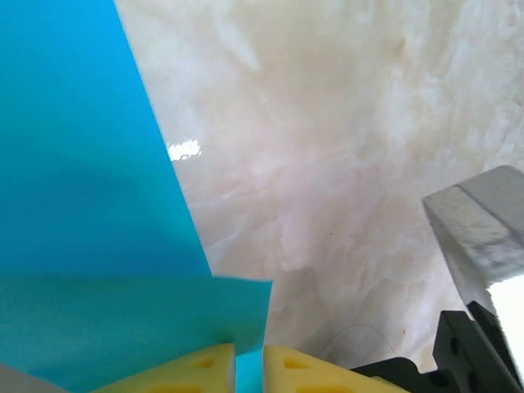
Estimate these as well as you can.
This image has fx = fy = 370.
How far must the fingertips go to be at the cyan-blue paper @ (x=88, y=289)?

The cyan-blue paper @ (x=88, y=289) sits 4.4 cm from the gripper's fingertips.

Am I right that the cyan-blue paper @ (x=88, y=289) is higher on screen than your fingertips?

Yes.

